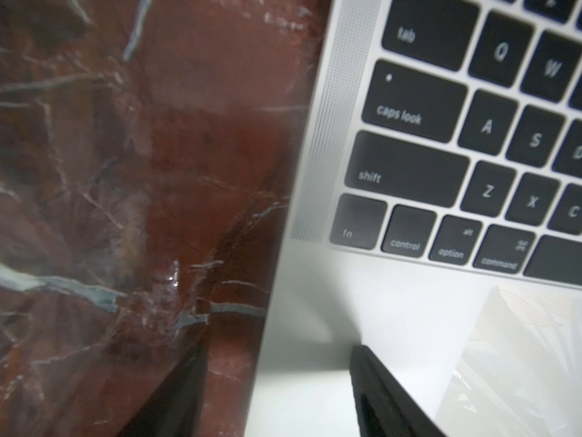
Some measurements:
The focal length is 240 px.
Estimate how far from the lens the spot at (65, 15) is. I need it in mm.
62 mm
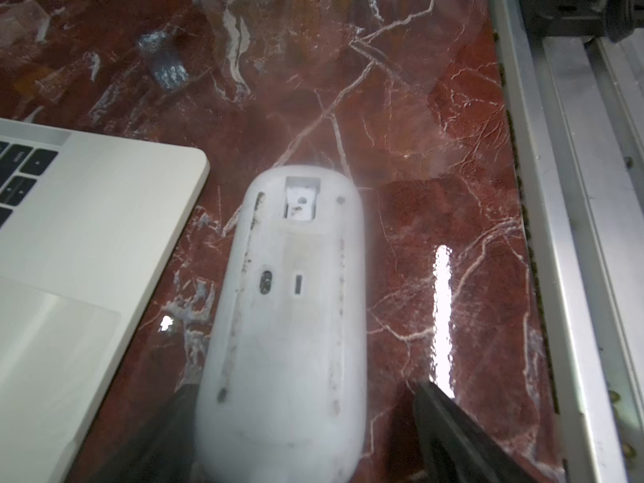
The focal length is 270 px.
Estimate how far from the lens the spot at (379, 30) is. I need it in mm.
196 mm
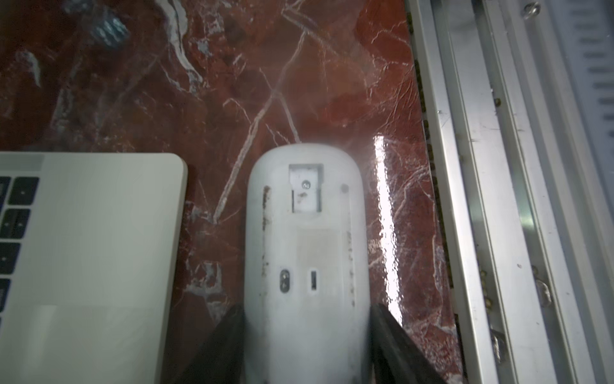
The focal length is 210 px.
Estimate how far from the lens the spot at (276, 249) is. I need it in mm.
85 mm
